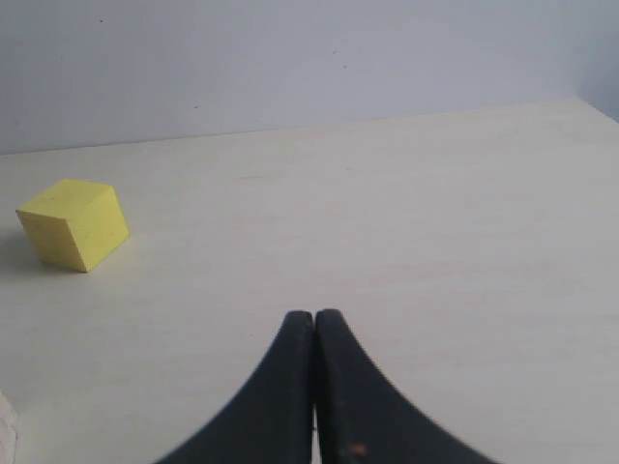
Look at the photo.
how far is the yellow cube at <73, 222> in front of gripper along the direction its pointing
Ignoring sideways offset, the yellow cube at <73, 222> is ahead of the fingertips along the gripper's pointing direction by 289mm.
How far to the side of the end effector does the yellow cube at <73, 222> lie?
Relative to the jaws, the side-to-side position of the yellow cube at <73, 222> is 201mm to the left.
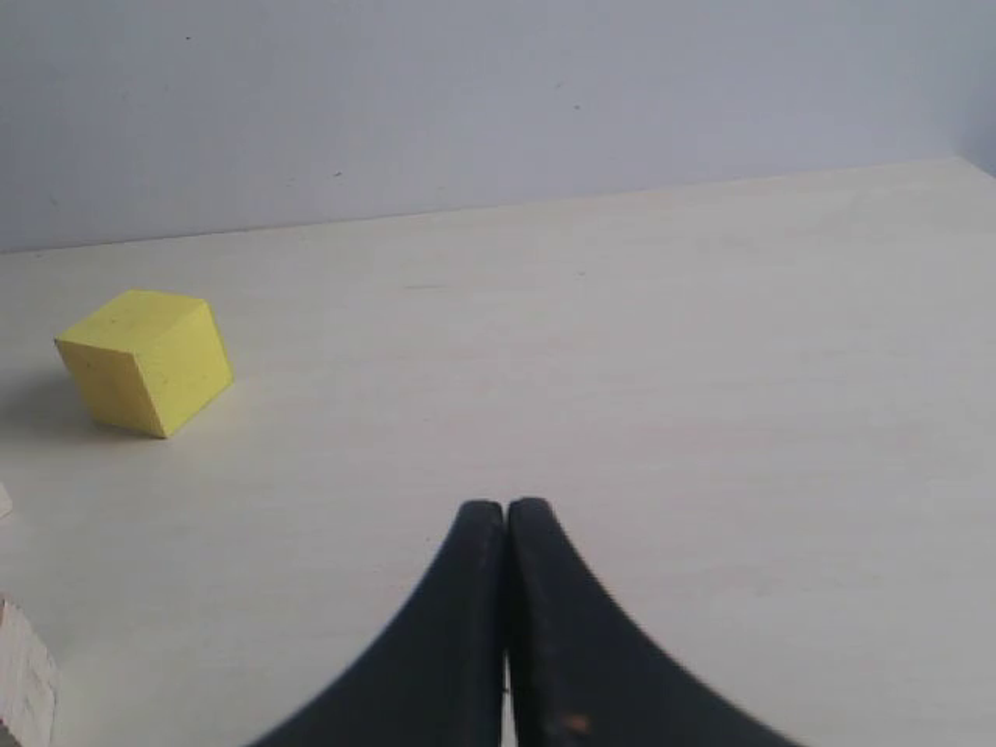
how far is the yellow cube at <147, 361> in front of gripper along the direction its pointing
Ignoring sideways offset, the yellow cube at <147, 361> is ahead of the fingertips along the gripper's pointing direction by 294mm.
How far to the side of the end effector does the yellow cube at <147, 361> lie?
Relative to the jaws, the side-to-side position of the yellow cube at <147, 361> is 189mm to the left.
